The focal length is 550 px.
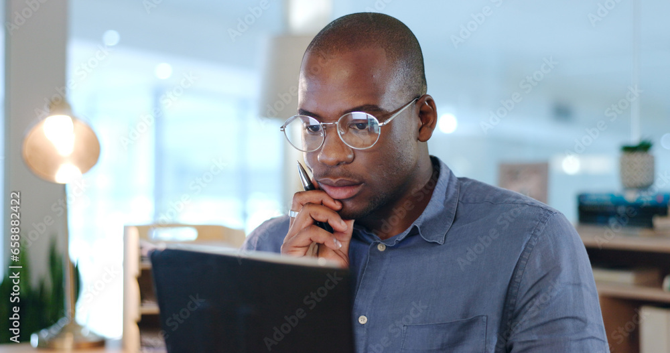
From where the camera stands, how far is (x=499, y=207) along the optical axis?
3.95 feet

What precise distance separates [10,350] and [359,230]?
1223 mm

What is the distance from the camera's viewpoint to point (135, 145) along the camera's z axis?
172 inches

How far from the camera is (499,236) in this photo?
3.74ft

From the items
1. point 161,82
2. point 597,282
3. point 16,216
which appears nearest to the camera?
point 597,282

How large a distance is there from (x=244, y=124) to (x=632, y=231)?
3.35 m

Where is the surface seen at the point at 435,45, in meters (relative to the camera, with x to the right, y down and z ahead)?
(0.81, -1.05, 4.43)

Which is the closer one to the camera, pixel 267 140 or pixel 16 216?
pixel 16 216

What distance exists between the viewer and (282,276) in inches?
25.0

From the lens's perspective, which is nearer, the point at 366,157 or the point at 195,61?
the point at 366,157

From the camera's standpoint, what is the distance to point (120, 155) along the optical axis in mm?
4277

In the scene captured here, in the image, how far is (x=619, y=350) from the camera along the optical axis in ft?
8.43

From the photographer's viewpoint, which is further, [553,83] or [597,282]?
[553,83]

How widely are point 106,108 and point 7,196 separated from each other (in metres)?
1.28

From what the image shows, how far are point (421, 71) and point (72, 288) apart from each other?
4.62 feet

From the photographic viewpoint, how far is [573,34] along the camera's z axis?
3656 mm

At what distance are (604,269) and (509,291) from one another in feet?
5.63

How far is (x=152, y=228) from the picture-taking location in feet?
6.16

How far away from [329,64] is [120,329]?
3737mm

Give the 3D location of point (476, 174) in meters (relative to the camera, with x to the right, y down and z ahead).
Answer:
(1.12, -0.02, 4.34)

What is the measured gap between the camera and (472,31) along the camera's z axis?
423 centimetres

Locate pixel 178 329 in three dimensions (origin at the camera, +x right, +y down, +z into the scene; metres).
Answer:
(-0.24, 0.23, 0.84)

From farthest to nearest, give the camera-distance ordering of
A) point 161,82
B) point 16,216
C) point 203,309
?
point 161,82 → point 16,216 → point 203,309
